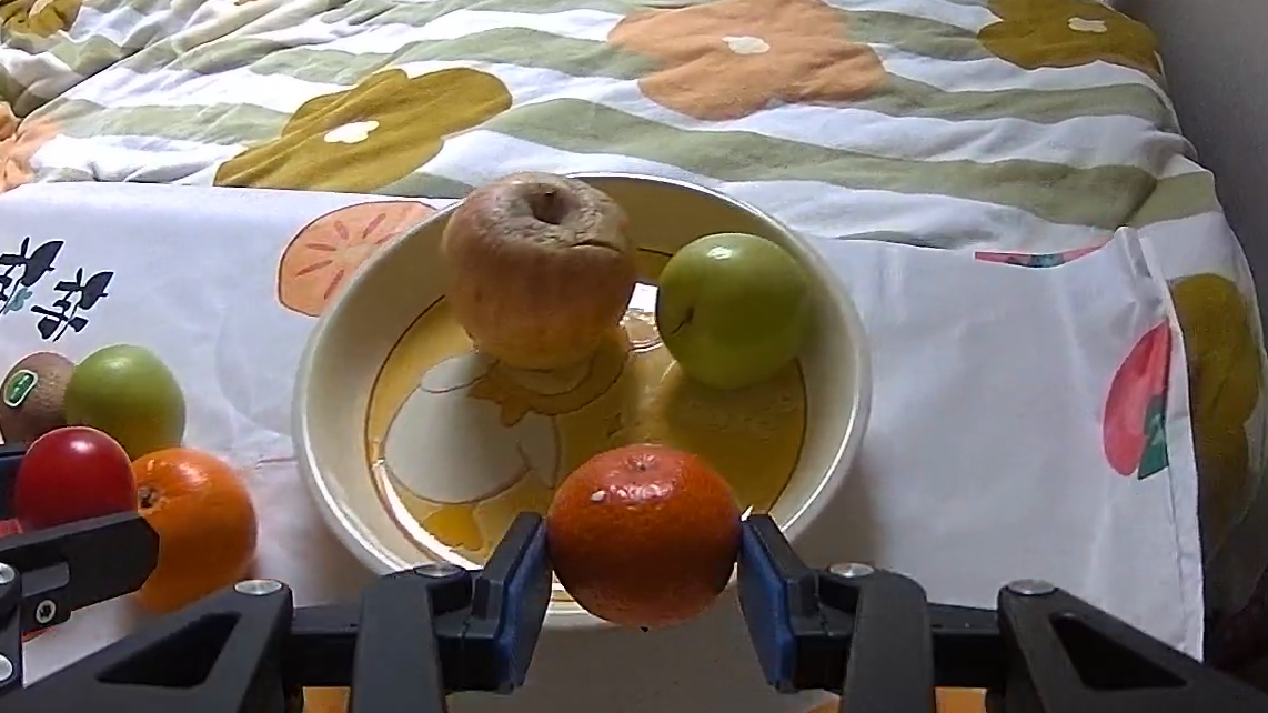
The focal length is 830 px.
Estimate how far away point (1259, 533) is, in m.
0.534
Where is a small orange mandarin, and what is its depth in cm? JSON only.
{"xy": [642, 533], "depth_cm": 13.1}
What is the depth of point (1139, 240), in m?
0.314
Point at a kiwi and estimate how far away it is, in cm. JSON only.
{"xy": [31, 393], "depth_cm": 28.0}
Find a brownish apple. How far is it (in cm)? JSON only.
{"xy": [537, 270], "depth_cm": 27.0}
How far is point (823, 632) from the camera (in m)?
0.095
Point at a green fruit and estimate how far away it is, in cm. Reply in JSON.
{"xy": [737, 310], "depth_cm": 27.6}
